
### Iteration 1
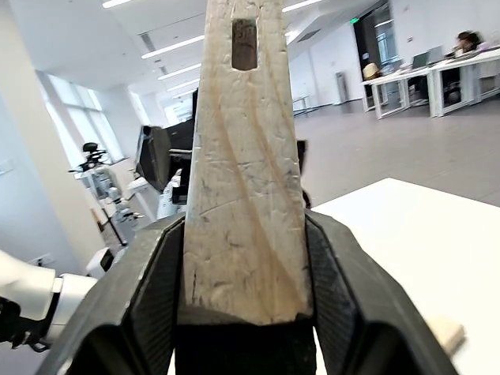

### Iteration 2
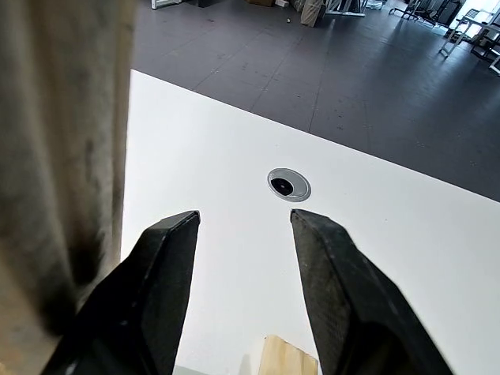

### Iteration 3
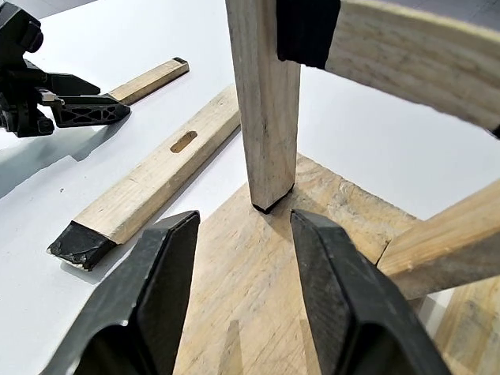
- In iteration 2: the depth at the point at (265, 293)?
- The image puts the point at (265, 293) at a depth of 0.208 meters.

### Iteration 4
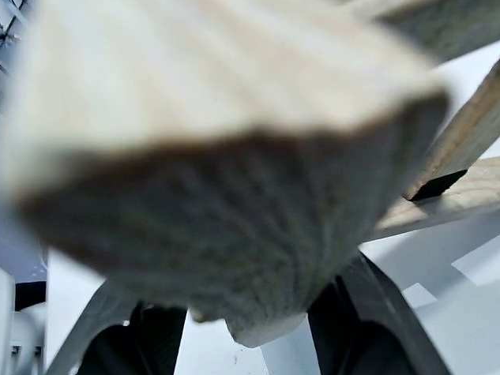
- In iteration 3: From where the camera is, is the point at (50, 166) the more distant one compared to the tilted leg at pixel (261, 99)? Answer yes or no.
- yes
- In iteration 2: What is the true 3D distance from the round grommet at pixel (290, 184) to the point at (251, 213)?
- In the real scene, the round grommet at pixel (290, 184) and the point at (251, 213) are separated by 0.077 meters, point to point.
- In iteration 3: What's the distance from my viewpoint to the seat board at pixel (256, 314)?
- The seat board at pixel (256, 314) lies at roughly 0.131 meters from the camera.
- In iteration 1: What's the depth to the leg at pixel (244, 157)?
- The range from the camera to the leg at pixel (244, 157) is 0.089 meters.
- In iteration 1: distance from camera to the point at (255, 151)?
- The range from the camera to the point at (255, 151) is 0.089 meters.
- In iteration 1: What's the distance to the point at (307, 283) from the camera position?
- The camera is separated from the point at (307, 283) by 0.072 meters.
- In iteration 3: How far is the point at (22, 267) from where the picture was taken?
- Relative to the camera, the point at (22, 267) sits at a depth of 0.170 meters.
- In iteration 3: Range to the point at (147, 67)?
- The range from the camera to the point at (147, 67) is 0.346 meters.
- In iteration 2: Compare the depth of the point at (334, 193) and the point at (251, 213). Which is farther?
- As for the point at (334, 193) and the point at (251, 213), the farther away is the point at (334, 193).
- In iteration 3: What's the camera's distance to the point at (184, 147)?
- The image puts the point at (184, 147) at a depth of 0.222 meters.
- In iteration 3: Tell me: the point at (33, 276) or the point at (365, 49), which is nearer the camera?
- Between the point at (33, 276) and the point at (365, 49), the one more in the foreground is the point at (365, 49).
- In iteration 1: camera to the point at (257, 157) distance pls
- Relative to the camera, the point at (257, 157) sits at a depth of 0.089 meters.
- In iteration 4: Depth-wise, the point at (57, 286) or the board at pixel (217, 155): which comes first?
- Measured from the camera, the closer of the point at (57, 286) and the board at pixel (217, 155) is the board at pixel (217, 155).
